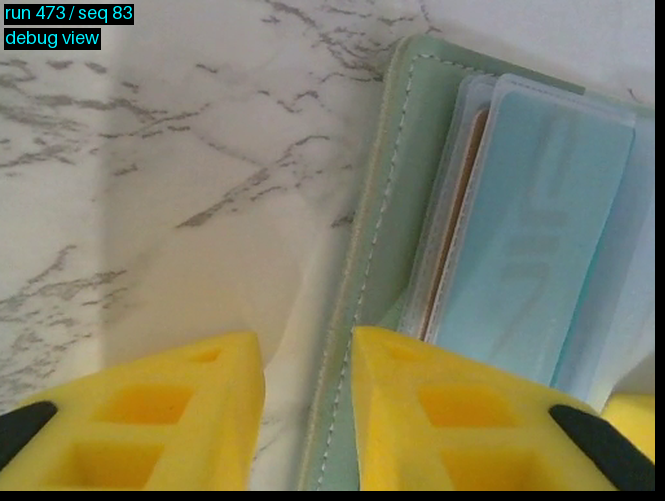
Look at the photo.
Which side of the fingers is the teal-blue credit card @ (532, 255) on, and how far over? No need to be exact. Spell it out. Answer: Right five centimetres
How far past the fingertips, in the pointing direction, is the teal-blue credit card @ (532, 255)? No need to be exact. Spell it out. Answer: Two centimetres
